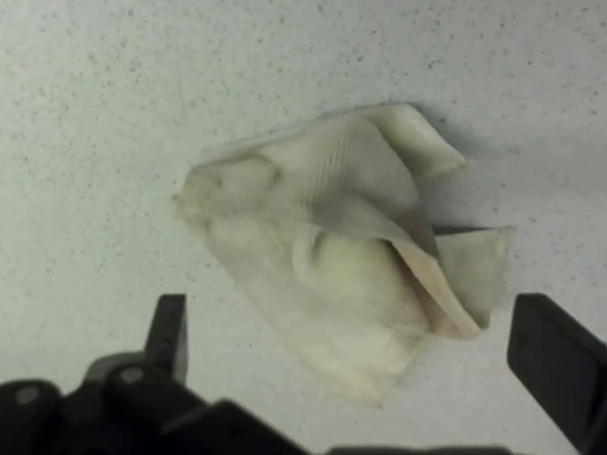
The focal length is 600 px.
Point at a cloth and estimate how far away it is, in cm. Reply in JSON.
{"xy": [334, 268], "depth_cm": 28.3}
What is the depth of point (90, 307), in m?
0.392
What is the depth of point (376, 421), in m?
0.439
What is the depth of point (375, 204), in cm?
27.2
